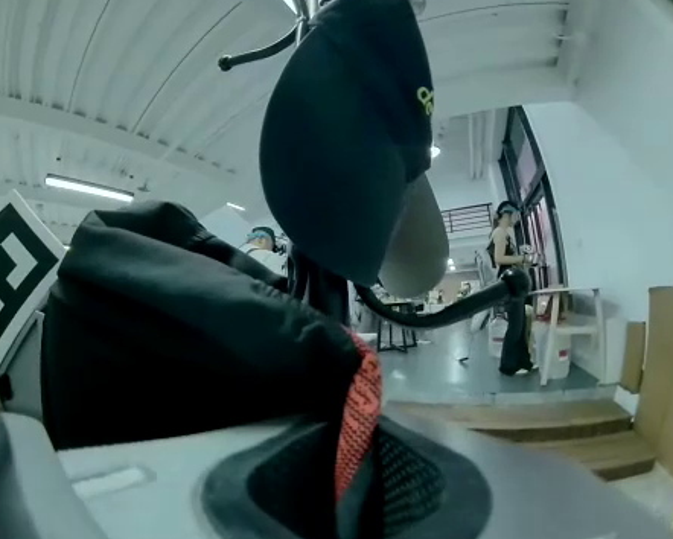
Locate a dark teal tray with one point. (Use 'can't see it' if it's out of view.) can't see it
